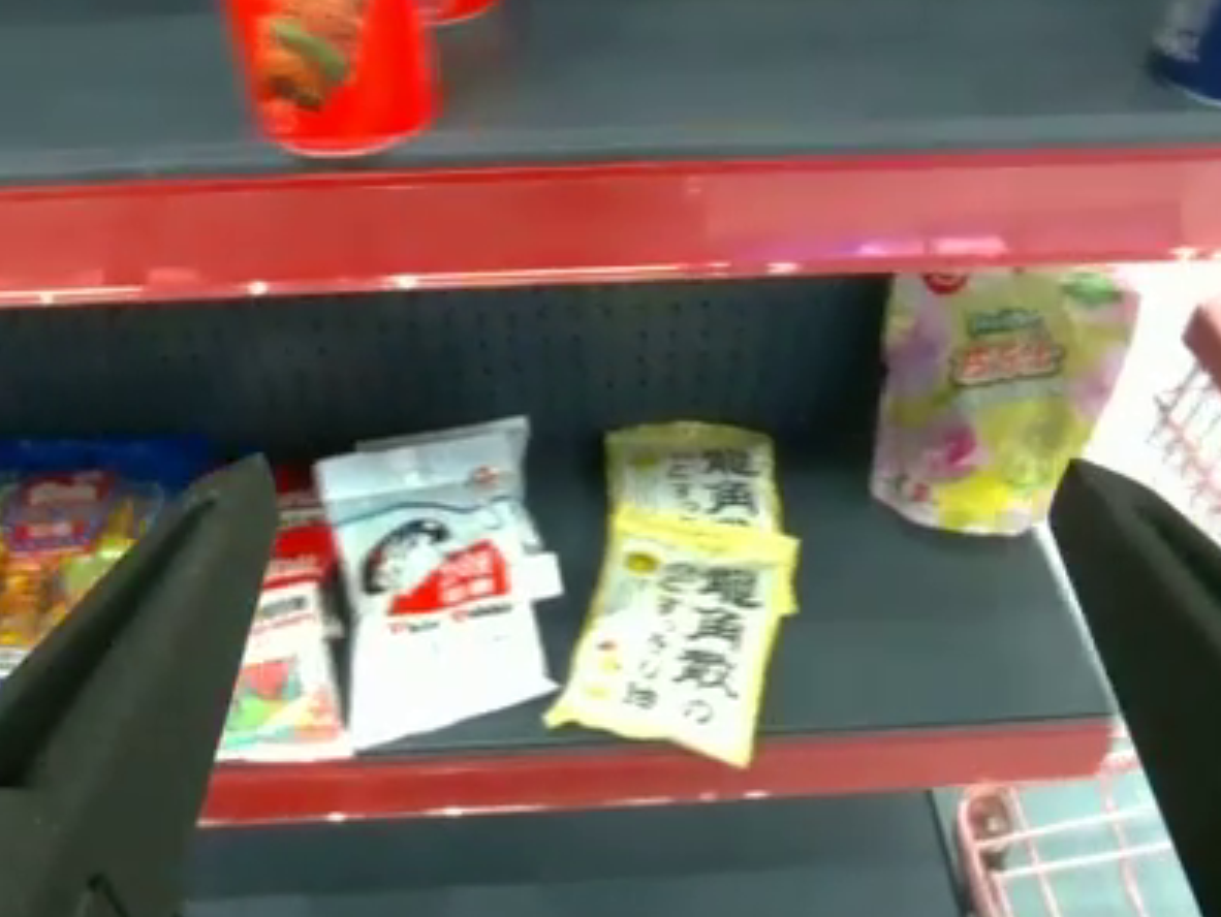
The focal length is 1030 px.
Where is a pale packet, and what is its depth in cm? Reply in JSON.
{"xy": [996, 388], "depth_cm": 73.0}
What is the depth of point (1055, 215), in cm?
37.1
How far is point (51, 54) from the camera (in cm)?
43.2
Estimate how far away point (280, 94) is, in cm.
34.6
